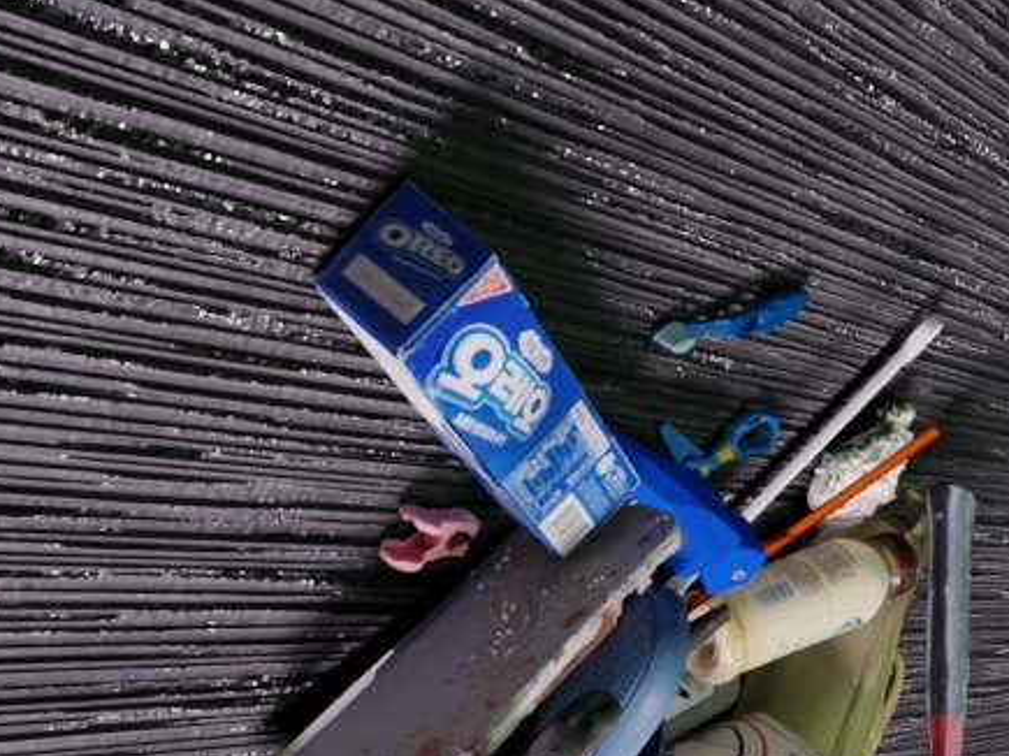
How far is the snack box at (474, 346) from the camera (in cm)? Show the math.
Edge pixels: (363, 221), (608, 517)
Physical size parallel to the image plane ≈ 16.0 cm
Size in pixels = √((608 - 363)² + (517 - 221)²) = 384 px
Focal length ≈ 2130 px
Distance from the camera = focal length × physical size / size in pixels = 2130 × 16.0 / 384 = 88.8 cm
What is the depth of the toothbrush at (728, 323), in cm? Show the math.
Edge pixels: (652, 343), (809, 299)
Physical size parallel to the image plane ≈ 8.1 cm
Size in pixels = √((809 - 652)² + (343 - 299)²) = 163 px
Distance from the camera = focal length × physical size / size in pixels = 2130 × 8.1 / 163 = 105.8 cm
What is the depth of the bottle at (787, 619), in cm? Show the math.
Edge pixels: (686, 657), (918, 560)
Physical size parallel to the image plane ≈ 15.0 cm
Size in pixels = √((918 - 686)² + (657 - 560)²) = 251 px
Distance from the camera = focal length × physical size / size in pixels = 2130 × 15.0 / 251 = 127.3 cm
